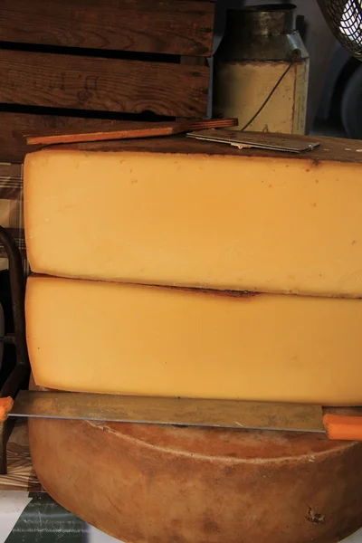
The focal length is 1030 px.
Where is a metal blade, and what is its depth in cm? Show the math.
Location: (169, 410)
Edges: (14, 402), (321, 418)
Apparent span = sqrt((321 - 14)**2 + (418 - 402)**2) = 307 px
Actual span ~ 37.0 cm
Depth = focal length * actual span / apparent span = 1030 * 37.0 / 307 = 124.1 cm
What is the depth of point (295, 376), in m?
1.26
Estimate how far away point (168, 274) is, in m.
1.22
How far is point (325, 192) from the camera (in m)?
1.18
